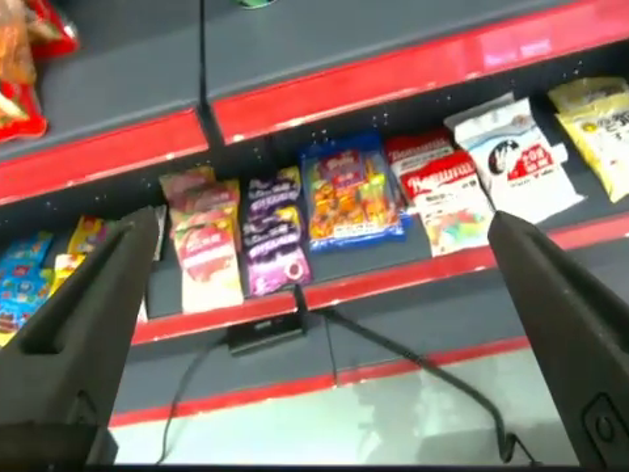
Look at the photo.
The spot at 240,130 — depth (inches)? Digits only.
15.8
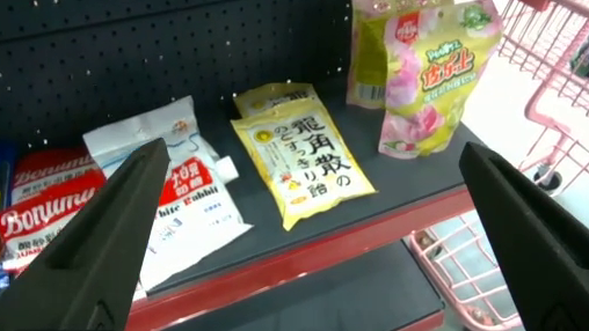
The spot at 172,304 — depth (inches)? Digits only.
16.4
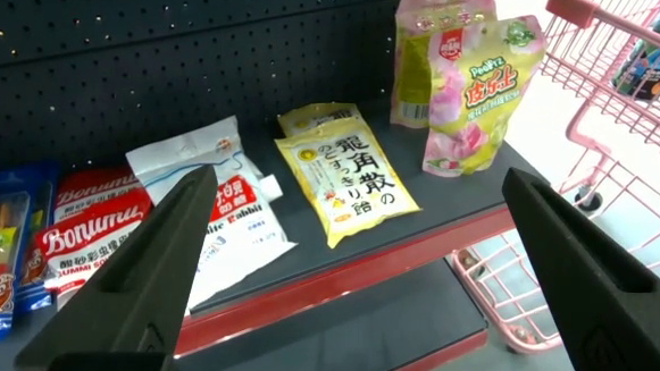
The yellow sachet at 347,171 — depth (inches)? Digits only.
19.7
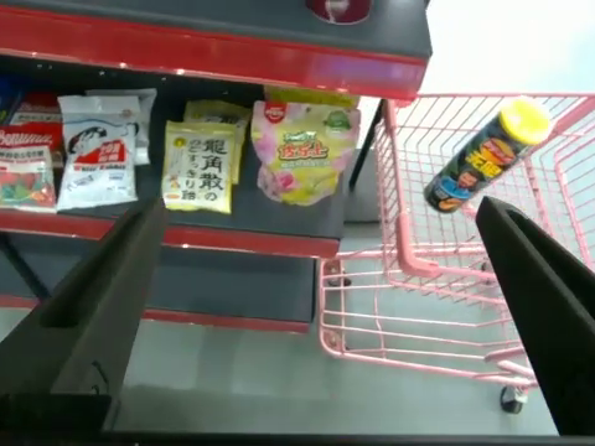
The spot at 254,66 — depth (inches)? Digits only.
14.6
